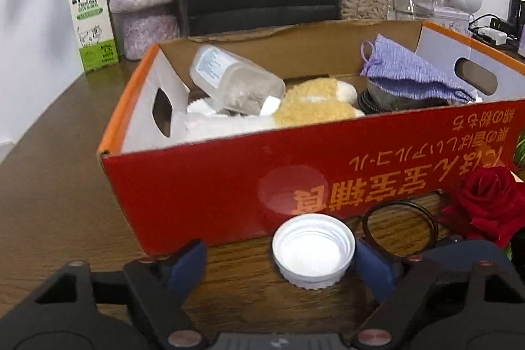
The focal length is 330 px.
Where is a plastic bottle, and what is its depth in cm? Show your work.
Pixel: (243, 87)
Edges: (224, 108), (246, 59)
Span in pixels = sqrt((246 - 224)**2 + (108 - 59)**2) = 54 px
True span ~ 4.8 cm
Distance = focal length * true span / span in pixels = 330 * 4.8 / 54 = 29.3 cm
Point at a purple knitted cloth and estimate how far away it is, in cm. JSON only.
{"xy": [400, 72], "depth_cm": 24.2}
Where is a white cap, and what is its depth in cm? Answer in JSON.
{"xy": [313, 248], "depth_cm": 16.5}
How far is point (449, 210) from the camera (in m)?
0.183
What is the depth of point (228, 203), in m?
0.163
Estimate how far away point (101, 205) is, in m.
0.221
